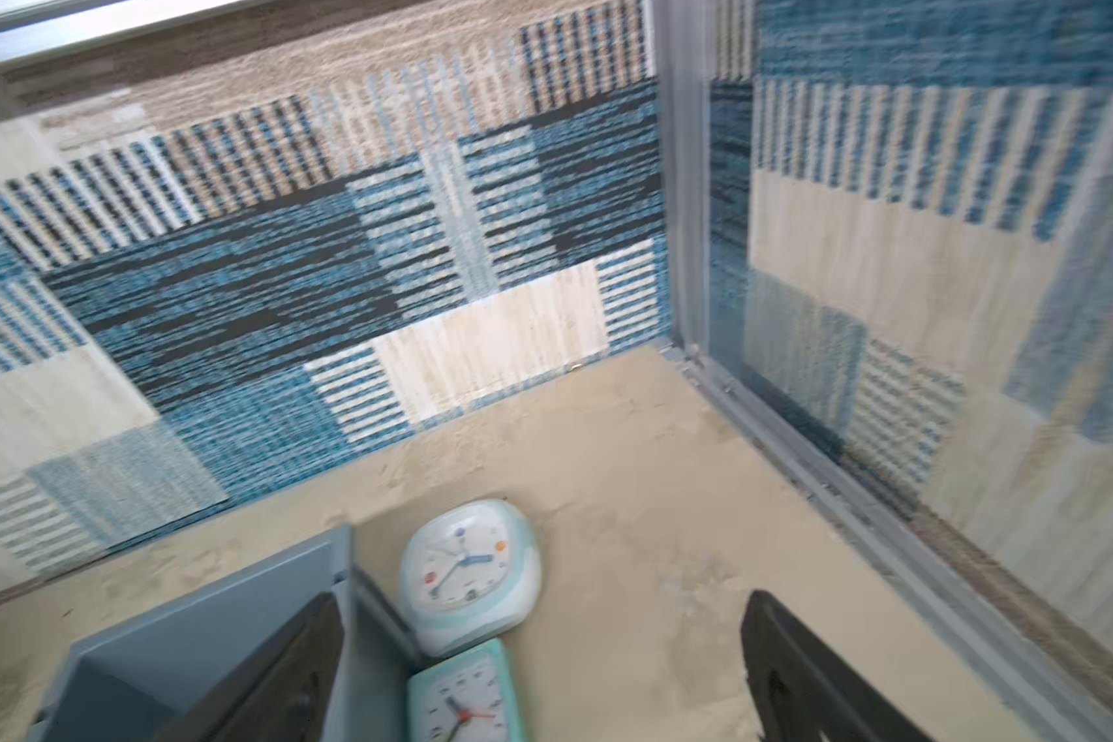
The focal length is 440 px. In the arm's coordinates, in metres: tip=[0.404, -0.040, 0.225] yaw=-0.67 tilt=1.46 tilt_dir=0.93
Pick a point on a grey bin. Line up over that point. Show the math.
Grey bin: pixel (139, 672)
Spot straight below the gripper: below the picture
Offset right in the picture ≈ -0.264 m
Offset up in the picture ≈ 0.068 m
Picture right, in the arm's axes = (cos(yaw), sin(yaw)) = (cos(-0.67), sin(-0.67)) = (0.784, -0.621)
Picture up, in the arm's axes = (-sin(yaw), cos(yaw)) = (0.621, 0.784)
Move = offset right × picture right + offset up × picture up = -0.264 × (0.784, -0.621) + 0.068 × (0.621, 0.784) = (-0.165, 0.217) m
Target = tip + move = (0.404, -0.040) + (-0.165, 0.217) = (0.239, 0.177) m
Distance to move = √((-0.165)² + 0.217²) = 0.273 m
Lined up before moving (within 0.02 m)? 0.273 ≥ 0.02, so no
